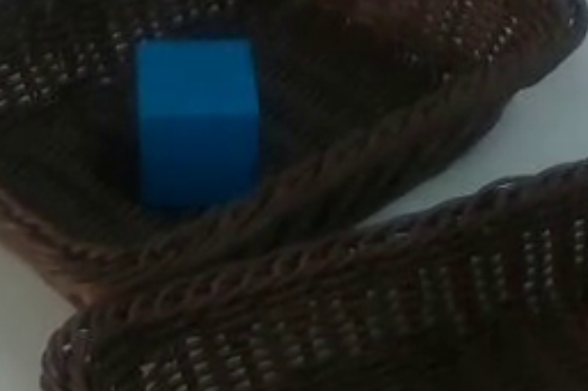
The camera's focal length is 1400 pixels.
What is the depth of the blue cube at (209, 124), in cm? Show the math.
True size ≈ 4.8 cm
Edges: (138, 124), (257, 124)
Size in the image = 257 − 138 = 119 px
Depth = focal length × true size ÷ size in the image = 1400 × 4.8 ÷ 119 = 56.5 cm
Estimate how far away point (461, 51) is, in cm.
67.0
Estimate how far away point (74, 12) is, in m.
0.642
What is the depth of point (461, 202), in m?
0.541
